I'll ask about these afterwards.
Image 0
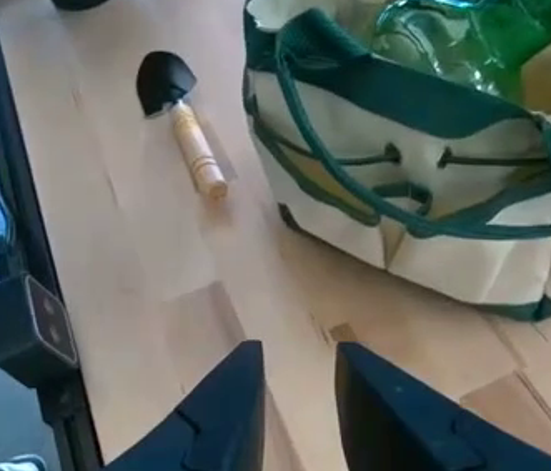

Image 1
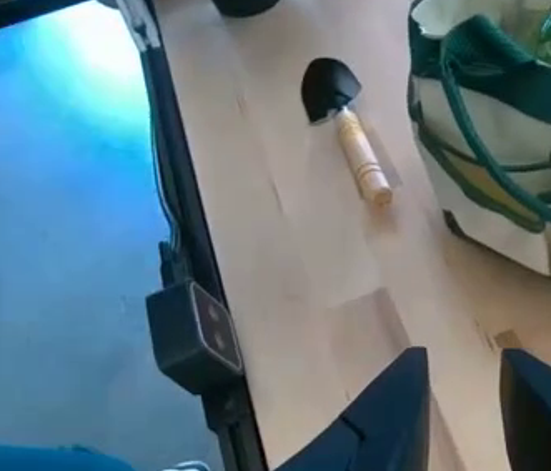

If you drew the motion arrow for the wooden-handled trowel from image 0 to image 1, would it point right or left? Right
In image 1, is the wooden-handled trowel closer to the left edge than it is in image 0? No
